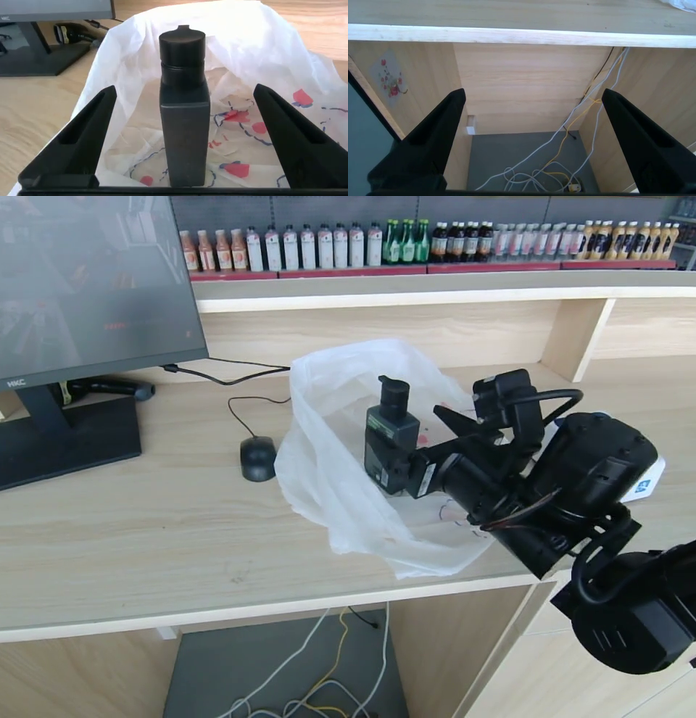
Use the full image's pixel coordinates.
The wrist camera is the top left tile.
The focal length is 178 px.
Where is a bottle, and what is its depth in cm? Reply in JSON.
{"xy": [184, 120], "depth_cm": 11.8}
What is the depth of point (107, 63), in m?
0.20
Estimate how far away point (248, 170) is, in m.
0.18
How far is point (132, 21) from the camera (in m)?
0.23
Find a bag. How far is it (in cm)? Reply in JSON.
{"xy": [245, 59], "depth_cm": 22.6}
